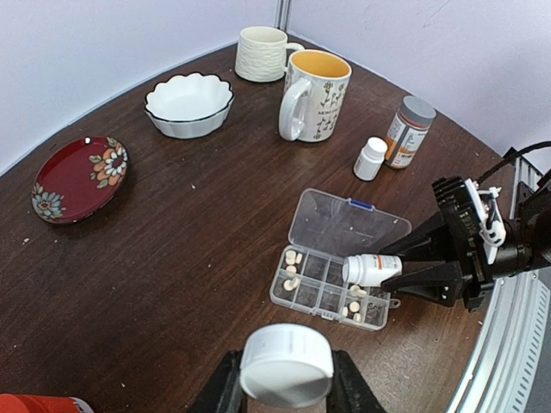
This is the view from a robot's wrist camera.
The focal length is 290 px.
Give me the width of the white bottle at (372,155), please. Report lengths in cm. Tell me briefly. Something like 3.3 cm.
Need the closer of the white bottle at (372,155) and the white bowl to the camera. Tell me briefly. Pretty sure it's the white bottle.
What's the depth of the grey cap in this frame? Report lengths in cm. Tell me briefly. It's 34.8 cm away.
